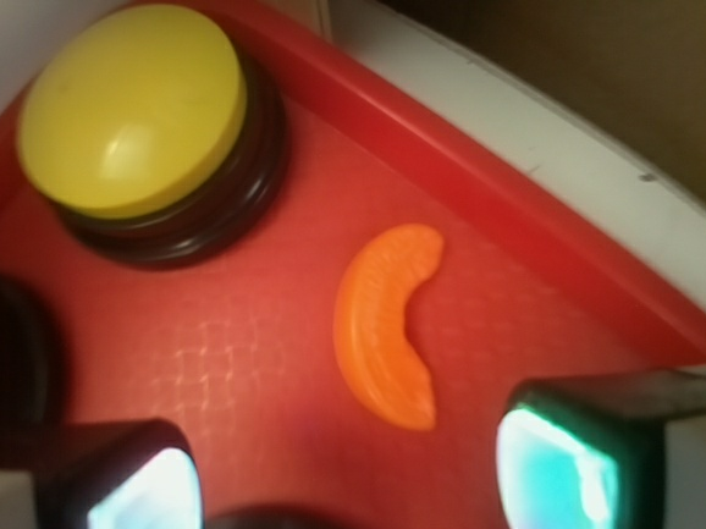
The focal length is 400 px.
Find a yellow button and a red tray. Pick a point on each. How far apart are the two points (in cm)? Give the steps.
Yellow button: at (133, 115), depth ≈ 11.0 cm
Red tray: at (218, 347), depth ≈ 13.3 cm
Offset in the image plane ≈ 7.1 cm
Depth offset = 13.3 - 11.0 = 2.3 cm
Straight-line distance = √(offset in the image plane² + depth offset²) = √(7.1² + 2.3²) = 7.5 cm
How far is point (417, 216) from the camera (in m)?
0.138
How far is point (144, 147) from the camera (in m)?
0.111
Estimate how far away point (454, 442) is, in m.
0.123
